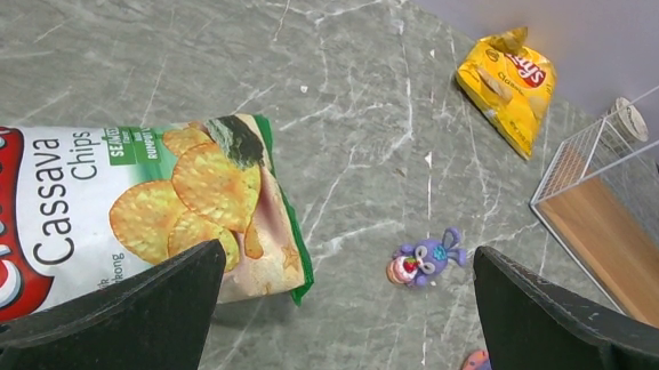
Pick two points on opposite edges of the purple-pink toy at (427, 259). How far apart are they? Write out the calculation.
Actual span ≈ 7.8 cm
Opposite edges: (387, 275), (458, 248)
Span in pixels = √((458 - 387)² + (275 - 248)²) = 76 px
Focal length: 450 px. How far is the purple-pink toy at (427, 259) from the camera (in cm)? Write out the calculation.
Depth = focal length × actual span / span in pixels = 450 × 7.8 / 76 = 46.2 cm
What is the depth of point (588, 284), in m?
0.632
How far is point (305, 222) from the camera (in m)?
0.433
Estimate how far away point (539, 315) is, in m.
0.093
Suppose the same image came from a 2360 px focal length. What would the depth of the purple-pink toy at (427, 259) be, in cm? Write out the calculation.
Depth = focal length × actual span / span in pixels = 2360 × 7.8 / 76 = 242.2 cm
